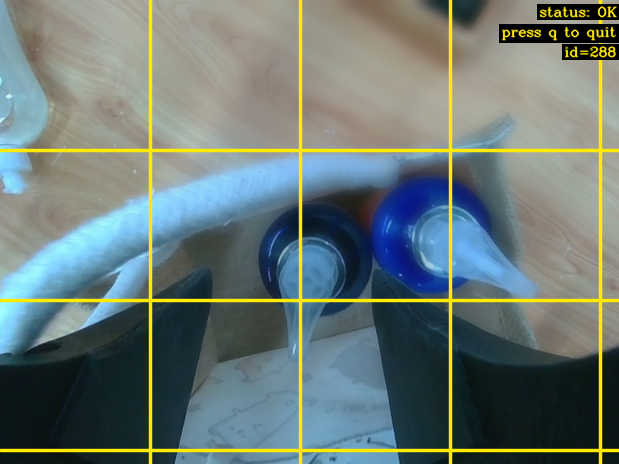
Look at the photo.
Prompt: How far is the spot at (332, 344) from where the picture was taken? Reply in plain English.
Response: Approximately 30.5 centimetres.

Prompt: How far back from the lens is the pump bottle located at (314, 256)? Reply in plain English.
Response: Maybe 14.4 centimetres.

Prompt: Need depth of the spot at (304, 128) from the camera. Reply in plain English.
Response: About 30.9 centimetres.

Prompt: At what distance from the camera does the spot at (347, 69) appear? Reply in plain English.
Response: It's roughly 30.3 centimetres from the lens.

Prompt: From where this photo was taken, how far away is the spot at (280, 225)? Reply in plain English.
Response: Roughly 18.1 centimetres from the viewpoint.

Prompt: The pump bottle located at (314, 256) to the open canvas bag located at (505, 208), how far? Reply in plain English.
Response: I get 7.8 centimetres.

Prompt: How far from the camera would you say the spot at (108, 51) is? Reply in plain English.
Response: The depth is 31.6 centimetres.

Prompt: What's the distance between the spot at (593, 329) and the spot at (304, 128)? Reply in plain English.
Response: 28.7 centimetres

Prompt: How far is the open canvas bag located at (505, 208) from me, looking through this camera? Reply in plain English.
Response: Approximately 14.9 centimetres.

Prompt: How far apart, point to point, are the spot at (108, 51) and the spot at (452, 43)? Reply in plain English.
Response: Just about 27.6 centimetres.

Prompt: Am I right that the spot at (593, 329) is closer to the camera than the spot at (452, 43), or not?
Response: no

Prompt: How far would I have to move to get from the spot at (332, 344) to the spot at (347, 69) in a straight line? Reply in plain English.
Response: Roughly 22.3 centimetres.

